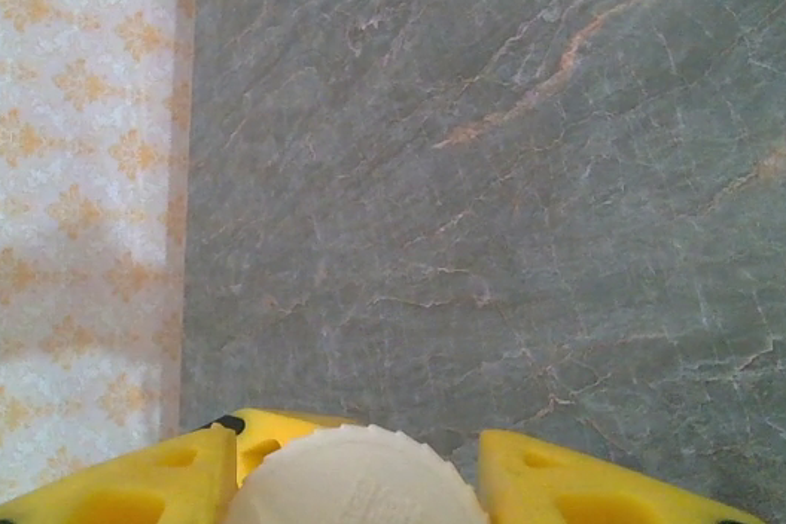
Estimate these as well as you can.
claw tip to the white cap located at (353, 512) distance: 1.7cm
